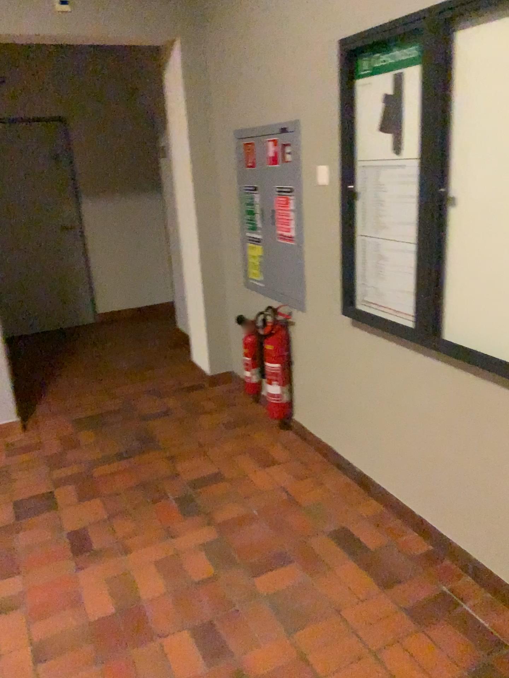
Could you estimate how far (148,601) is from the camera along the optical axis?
2.14 meters

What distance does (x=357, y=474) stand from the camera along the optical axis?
2.82m

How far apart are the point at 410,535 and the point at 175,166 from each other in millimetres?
2735

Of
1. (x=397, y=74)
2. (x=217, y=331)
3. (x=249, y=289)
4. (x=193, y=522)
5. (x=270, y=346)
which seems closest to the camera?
(x=397, y=74)

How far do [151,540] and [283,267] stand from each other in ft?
5.13

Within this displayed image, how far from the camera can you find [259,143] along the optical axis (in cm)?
313

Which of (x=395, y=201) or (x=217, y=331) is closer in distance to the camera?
(x=395, y=201)

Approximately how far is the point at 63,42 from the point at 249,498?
2.72 metres

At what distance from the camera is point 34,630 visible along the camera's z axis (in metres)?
2.04

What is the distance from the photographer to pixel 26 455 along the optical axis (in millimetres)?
3271

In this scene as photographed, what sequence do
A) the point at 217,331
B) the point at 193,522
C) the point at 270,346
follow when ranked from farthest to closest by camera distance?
the point at 217,331 → the point at 270,346 → the point at 193,522

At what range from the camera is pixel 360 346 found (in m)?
2.59

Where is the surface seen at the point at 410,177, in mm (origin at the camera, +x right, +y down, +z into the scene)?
(578, -566, 2066)

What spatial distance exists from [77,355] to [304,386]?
8.29 ft

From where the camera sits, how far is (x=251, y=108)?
314 centimetres

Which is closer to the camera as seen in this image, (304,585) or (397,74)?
(397,74)

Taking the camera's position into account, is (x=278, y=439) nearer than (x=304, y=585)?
No

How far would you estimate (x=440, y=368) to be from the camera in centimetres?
210

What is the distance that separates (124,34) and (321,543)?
9.77ft

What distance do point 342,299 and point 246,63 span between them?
1.49 m

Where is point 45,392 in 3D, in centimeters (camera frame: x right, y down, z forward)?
(-153, 45, 414)

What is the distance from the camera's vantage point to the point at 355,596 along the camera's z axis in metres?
2.10

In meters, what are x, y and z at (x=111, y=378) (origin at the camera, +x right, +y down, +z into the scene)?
(-1.10, 0.36, 4.34)
